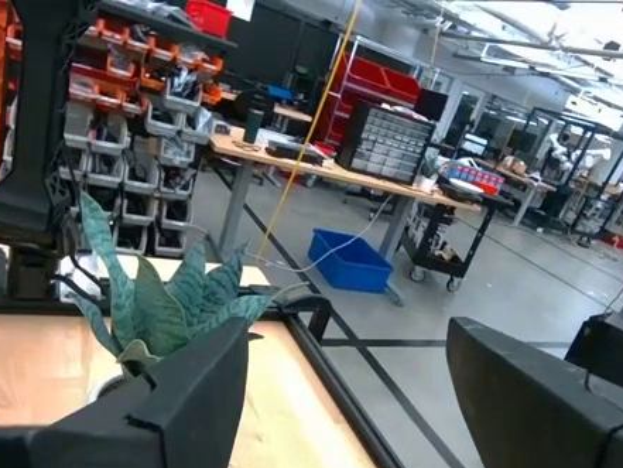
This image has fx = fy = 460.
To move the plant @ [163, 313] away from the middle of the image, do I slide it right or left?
Left.

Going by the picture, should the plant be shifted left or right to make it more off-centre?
Left.

